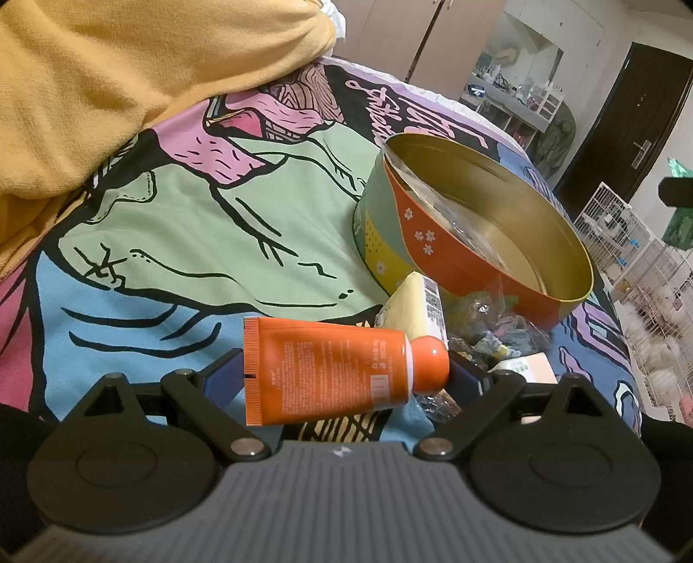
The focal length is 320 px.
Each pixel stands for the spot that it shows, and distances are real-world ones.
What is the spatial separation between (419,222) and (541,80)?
2.941 metres

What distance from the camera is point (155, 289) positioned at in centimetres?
18.2

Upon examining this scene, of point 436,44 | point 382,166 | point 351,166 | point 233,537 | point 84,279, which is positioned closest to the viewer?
point 233,537

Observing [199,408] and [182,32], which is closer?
[199,408]

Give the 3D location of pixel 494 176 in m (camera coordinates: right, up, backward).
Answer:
(0.208, 0.137, -0.393)

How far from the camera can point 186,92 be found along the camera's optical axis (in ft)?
1.138

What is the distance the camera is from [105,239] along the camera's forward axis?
0.620 ft

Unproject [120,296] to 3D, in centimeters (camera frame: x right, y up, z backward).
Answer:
(-14.3, -1.3, -17.4)

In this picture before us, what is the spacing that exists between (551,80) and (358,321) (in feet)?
10.032

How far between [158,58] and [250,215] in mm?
251

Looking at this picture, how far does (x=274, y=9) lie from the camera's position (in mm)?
384

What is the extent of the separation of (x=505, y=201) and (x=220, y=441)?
44.1 centimetres

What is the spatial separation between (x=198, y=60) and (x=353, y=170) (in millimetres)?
268

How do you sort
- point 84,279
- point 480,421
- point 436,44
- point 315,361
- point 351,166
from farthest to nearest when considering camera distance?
point 436,44
point 351,166
point 84,279
point 315,361
point 480,421

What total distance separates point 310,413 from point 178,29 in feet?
1.420

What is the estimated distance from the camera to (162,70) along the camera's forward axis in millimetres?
290

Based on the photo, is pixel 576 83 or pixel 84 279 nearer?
pixel 84 279

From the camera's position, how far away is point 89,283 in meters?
0.166

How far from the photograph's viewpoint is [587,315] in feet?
1.159

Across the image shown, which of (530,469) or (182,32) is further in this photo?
(182,32)

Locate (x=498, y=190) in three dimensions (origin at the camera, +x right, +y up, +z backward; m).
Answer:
(0.214, 0.118, -0.398)

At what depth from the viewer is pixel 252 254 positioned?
0.249 metres

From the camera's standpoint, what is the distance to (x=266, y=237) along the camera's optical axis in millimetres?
267
